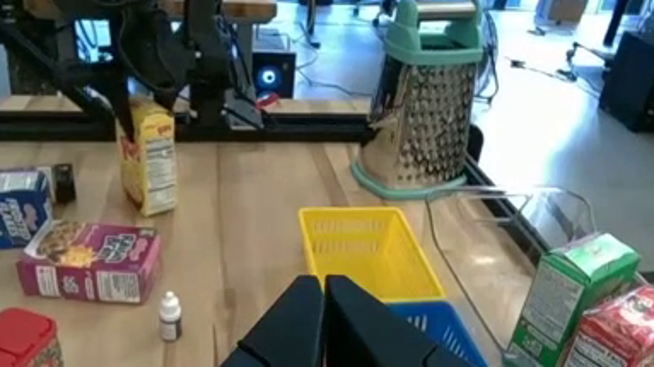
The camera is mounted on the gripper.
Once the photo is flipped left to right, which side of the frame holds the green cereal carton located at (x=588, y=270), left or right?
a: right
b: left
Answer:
b
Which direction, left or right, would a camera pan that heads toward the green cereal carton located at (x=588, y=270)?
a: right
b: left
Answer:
a
